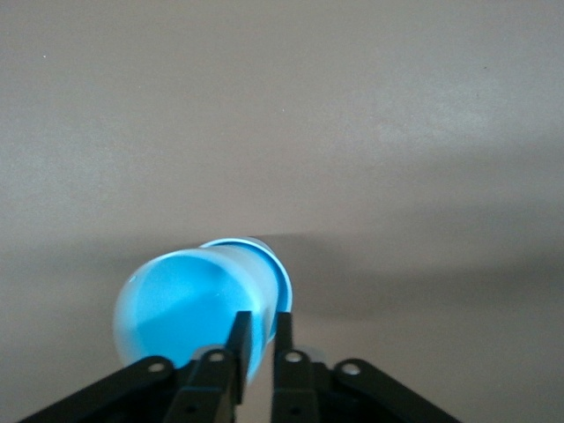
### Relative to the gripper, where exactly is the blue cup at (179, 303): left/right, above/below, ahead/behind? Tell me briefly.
5.1 centimetres left, 0.8 centimetres up and 3.4 centimetres forward in the gripper frame.

